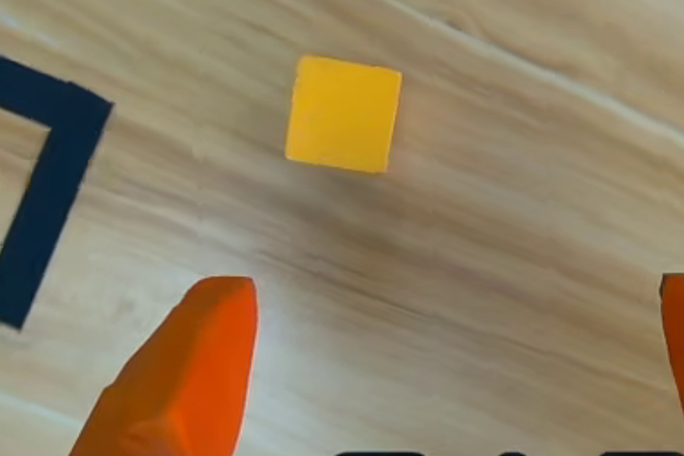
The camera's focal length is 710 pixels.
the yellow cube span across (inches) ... 1.5
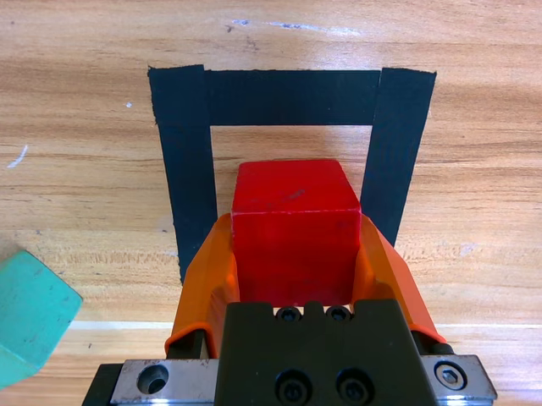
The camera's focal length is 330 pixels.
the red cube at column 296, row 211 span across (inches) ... 1.6
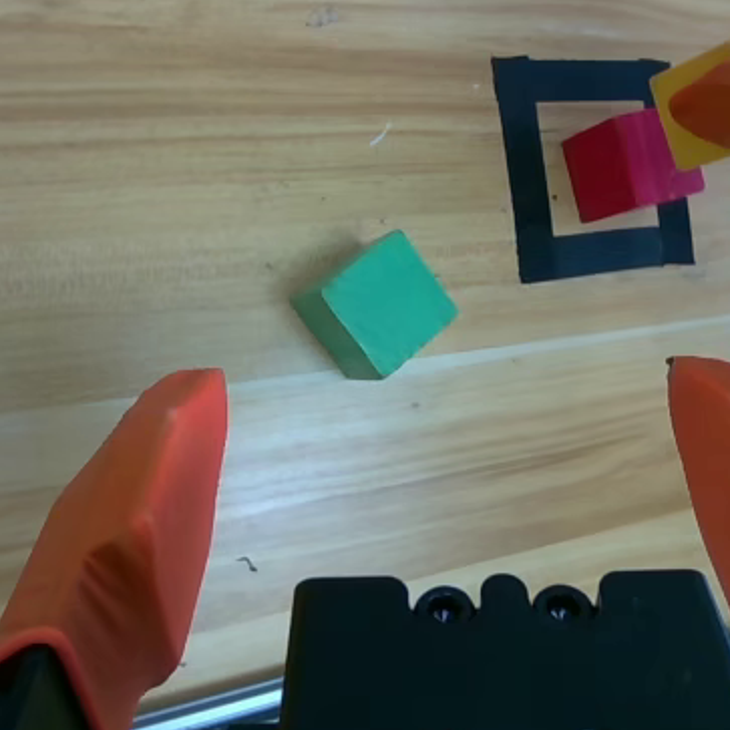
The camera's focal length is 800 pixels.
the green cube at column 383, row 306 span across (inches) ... 2.0
